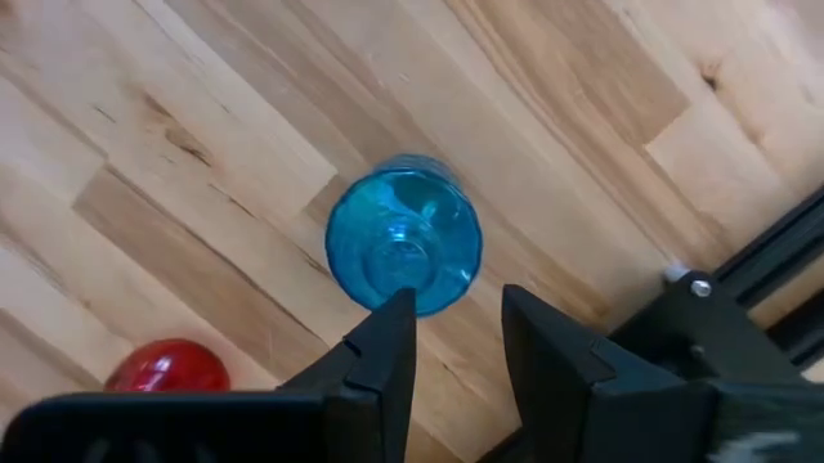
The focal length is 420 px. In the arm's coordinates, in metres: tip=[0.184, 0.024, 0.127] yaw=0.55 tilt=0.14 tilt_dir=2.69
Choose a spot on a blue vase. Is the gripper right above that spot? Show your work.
Blue vase: at (404, 242)
Spot straight below the gripper: (458, 255)
Error right in the picture ≈ -0.019 m
Error up in the picture ≈ 0.006 m
Picture right, in the arm's axes = (cos(yaw), sin(yaw)) = (cos(0.55), sin(0.55)) = (0.853, 0.523)
Picture up, in the arm's axes = (-sin(yaw), cos(yaw)) = (-0.523, 0.853)
Move = error right × picture right + error up × picture up = -0.019 × (0.853, 0.523) + 0.006 × (-0.523, 0.853) = (-0.019, -0.005) m
New position = tip + move = (0.184, 0.024) + (-0.019, -0.005) = (0.165, 0.019) m
Distance to move = √((-0.019)² + (-0.005)²) = 0.01965 m
Lined up (within 0.02 m)? 0.01965 < 0.02, so yes
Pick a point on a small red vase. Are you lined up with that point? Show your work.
Small red vase: at (173, 365)
Spot straight below the gripper: (458, 255)
Error right in the picture ≈ -0.166 m
Error up in the picture ≈ -0.093 m
Picture right, in the arm's axes = (cos(yaw), sin(yaw)) = (cos(0.55), sin(0.55)) = (0.853, 0.523)
Picture up, in the arm's axes = (-sin(yaw), cos(yaw)) = (-0.523, 0.853)
Move = error right × picture right + error up × picture up = -0.166 × (0.853, 0.523) + (-0.093) × (-0.523, 0.853) = (-0.093, -0.166) m
New position = tip + move = (0.184, 0.024) + (-0.093, -0.166) = (0.091, -0.142) m
Distance to move = √((-0.093)² + (-0.166)²) = 0.190 m
Lined up (within 0.02 m)? 0.190 ≥ 0.02, so no
